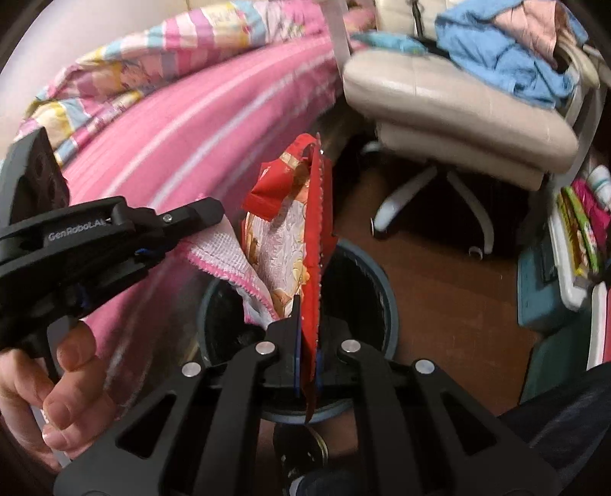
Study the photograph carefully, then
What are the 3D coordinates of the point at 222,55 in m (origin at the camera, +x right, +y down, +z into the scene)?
(-0.281, -0.632, 0.554)

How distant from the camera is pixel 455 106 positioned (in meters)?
0.247

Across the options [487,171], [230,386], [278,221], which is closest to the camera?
[230,386]

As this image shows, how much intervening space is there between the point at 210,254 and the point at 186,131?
245 millimetres

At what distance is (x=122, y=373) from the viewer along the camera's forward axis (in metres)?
0.205

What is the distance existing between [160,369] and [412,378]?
360 mm

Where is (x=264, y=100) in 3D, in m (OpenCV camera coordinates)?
(-0.074, -0.257, 0.355)

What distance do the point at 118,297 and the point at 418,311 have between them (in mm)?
624

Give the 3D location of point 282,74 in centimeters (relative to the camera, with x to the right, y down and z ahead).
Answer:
(-4.8, -33.8, 37.4)

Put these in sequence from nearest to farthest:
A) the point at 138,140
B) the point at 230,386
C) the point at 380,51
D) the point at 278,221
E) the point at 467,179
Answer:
the point at 230,386
the point at 278,221
the point at 138,140
the point at 380,51
the point at 467,179

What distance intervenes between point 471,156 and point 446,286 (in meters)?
0.382

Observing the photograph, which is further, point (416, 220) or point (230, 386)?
point (416, 220)

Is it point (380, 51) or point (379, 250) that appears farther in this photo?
point (379, 250)

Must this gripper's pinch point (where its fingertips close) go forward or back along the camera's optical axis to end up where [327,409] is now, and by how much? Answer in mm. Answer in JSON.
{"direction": "forward", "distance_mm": 96}

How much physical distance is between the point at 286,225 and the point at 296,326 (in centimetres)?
7.4

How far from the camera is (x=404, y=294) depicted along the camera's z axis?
22.75 inches

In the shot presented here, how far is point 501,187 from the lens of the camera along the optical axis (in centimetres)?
65.8

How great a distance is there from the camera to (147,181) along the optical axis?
0.246 metres

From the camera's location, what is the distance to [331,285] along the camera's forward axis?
1.365 feet

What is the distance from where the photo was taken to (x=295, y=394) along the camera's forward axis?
65 mm

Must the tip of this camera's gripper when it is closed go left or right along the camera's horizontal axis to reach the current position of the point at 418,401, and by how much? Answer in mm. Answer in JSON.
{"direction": "right", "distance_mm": 34}

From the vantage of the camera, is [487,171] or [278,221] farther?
[487,171]

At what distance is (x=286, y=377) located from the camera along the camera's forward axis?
0.224ft

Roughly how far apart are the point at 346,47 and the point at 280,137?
266mm

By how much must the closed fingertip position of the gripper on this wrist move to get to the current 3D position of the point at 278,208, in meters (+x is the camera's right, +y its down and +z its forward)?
(-0.020, -0.061, 0.023)

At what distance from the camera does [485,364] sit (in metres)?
0.424

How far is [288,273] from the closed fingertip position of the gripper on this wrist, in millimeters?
27
